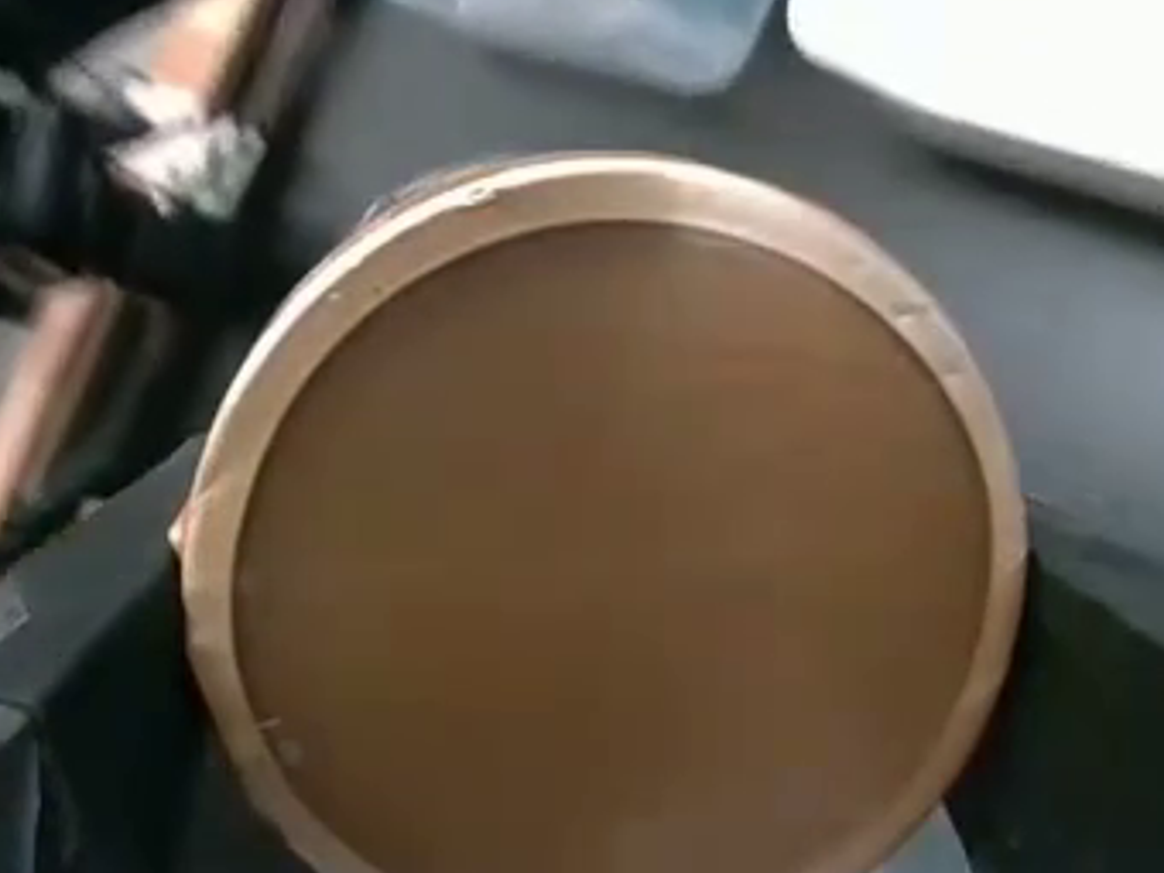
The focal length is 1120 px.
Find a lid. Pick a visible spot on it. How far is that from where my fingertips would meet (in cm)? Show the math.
Where the fingertips would meet: pixel (565, 485), depth ≈ 10.9 cm
Lid: pixel (600, 546), depth ≈ 8.1 cm
Forward = object depth - fingertip depth = 8.1 - 10.9 = -2.8 cm
Right of the fingertips ≈ 0.0 cm
Down from the fingertips ≈ 0.0 cm
Straight-line distance = √(forward² + right² + down²) = √((-2.8)² + 0.0² + 0.0²) = 2.8 cm
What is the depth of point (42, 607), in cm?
6.9
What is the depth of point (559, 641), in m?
0.081
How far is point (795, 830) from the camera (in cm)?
8.2
